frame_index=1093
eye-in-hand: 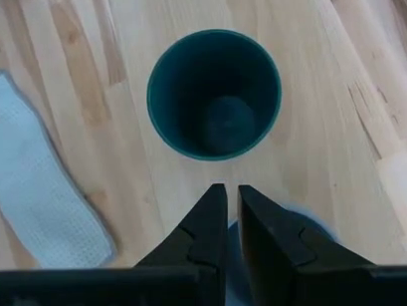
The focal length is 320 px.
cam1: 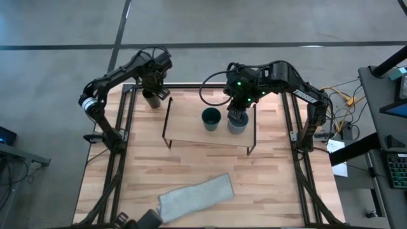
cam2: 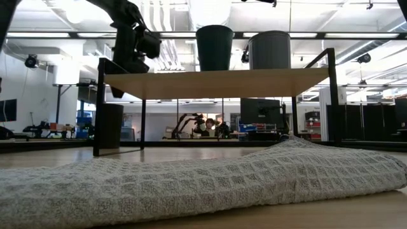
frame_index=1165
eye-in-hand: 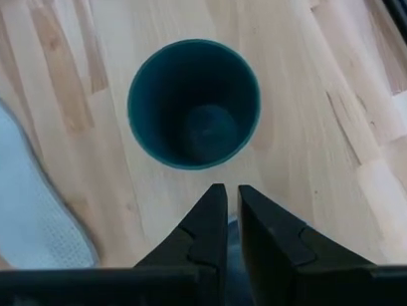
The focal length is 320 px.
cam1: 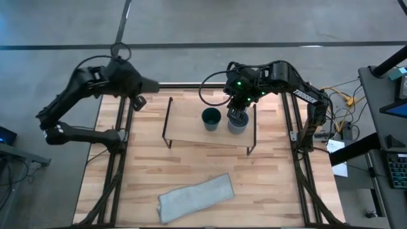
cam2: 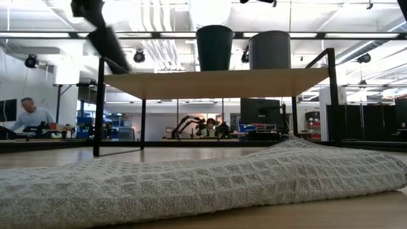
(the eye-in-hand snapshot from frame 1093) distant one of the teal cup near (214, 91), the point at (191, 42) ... The teal cup near (214, 91).
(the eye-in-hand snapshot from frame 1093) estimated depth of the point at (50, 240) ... 448 millimeters.
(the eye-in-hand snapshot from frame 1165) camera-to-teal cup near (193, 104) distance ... 300 millimeters.
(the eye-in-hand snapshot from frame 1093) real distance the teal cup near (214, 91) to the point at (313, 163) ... 108 millimeters.
